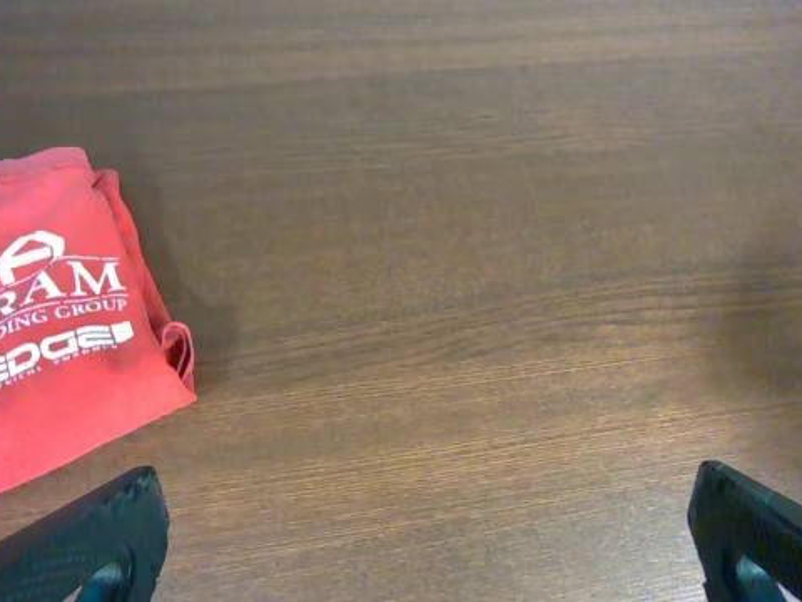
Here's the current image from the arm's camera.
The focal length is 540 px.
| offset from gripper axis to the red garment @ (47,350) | Left: 21.1cm / down: 8.1cm. |
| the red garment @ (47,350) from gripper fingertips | 28.9cm. |
